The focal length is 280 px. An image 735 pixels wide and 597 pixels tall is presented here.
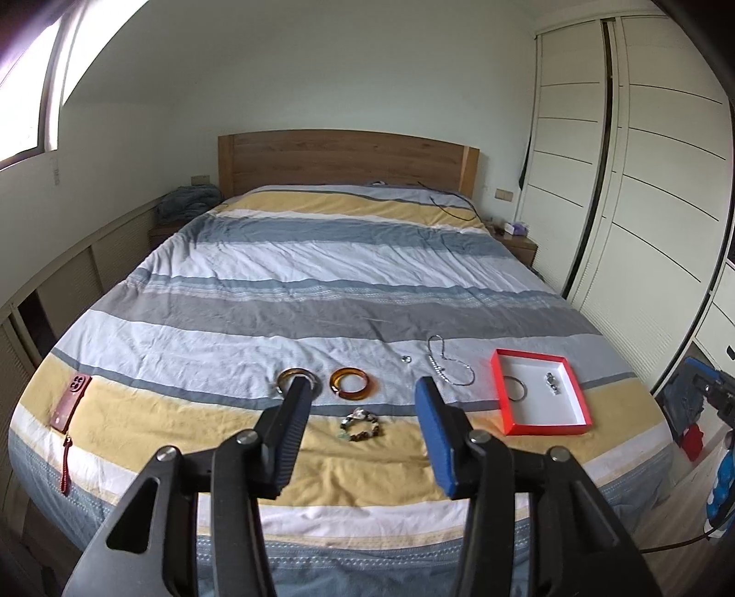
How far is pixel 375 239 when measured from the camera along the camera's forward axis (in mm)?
1164

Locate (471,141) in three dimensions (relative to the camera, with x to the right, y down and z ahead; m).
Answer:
(0.790, -1.231, 1.704)

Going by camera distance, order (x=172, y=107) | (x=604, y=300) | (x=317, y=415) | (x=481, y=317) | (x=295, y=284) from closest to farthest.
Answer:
(x=317, y=415) → (x=481, y=317) → (x=295, y=284) → (x=604, y=300) → (x=172, y=107)

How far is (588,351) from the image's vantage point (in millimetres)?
615

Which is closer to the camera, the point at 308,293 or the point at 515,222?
the point at 308,293

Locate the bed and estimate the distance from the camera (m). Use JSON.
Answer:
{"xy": [322, 276], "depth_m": 0.845}

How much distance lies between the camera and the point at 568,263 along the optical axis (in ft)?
4.866

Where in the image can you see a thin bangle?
(517,389)

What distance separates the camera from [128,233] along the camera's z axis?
1.241 metres

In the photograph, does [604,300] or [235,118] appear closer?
[604,300]

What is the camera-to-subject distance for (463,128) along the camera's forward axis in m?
1.646

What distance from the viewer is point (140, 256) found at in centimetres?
137.0

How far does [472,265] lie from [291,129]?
146.5cm

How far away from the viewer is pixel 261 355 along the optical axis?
0.545 metres

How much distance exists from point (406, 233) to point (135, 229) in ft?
5.411

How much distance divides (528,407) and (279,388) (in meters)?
0.487

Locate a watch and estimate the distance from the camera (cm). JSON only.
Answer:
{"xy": [551, 382], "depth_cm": 52.4}

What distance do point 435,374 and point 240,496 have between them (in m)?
0.533

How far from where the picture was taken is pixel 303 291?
2.504 ft

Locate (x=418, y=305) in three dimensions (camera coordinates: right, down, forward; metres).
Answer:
(0.148, -0.011, 0.756)
